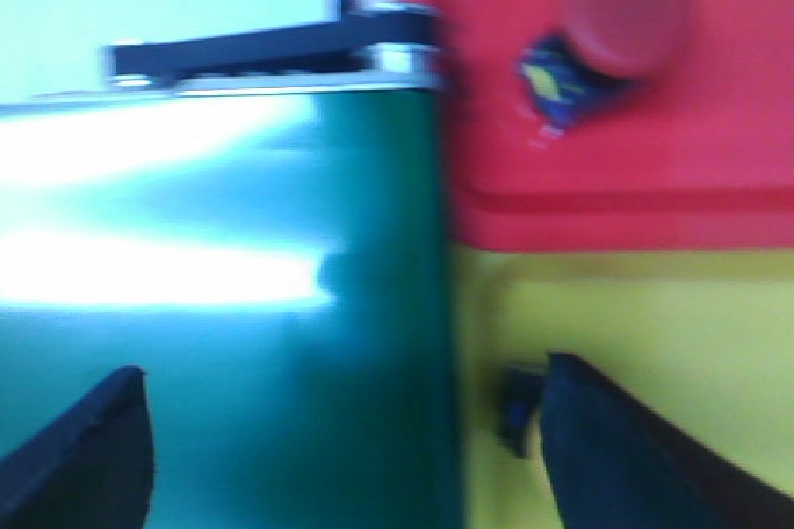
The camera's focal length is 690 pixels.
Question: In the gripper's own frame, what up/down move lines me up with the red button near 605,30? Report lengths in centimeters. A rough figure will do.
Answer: 5 up

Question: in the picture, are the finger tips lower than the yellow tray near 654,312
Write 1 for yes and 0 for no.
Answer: 1

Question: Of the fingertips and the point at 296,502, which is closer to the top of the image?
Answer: the fingertips

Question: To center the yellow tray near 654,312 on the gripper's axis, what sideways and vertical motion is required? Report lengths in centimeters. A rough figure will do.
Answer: 12 right, 6 down

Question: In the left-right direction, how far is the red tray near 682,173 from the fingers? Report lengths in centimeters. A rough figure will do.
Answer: 13 right

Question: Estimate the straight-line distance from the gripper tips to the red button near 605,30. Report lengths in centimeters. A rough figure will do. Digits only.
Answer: 15

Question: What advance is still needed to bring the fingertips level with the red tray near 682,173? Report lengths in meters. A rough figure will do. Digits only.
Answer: 0.17

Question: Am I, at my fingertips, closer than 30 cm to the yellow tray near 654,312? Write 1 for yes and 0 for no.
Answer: 1

